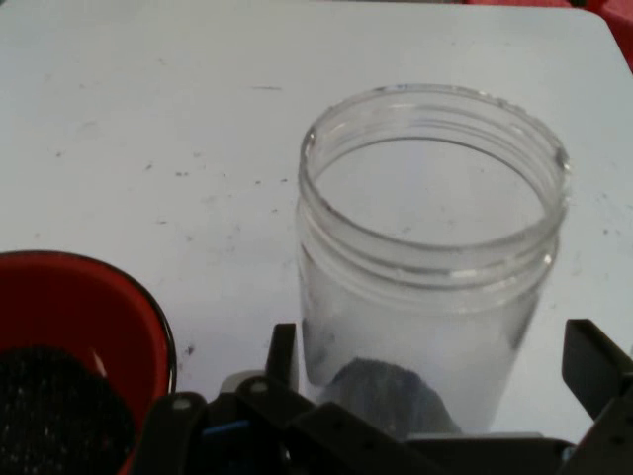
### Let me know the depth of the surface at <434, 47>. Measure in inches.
Approximately 21.0 in.

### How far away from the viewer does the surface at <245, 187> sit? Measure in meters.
Approximately 0.403 m.

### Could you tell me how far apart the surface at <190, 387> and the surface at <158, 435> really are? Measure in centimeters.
Approximately 19.2 cm.

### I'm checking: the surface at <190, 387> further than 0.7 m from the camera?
No.

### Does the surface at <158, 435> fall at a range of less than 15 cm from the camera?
Yes.

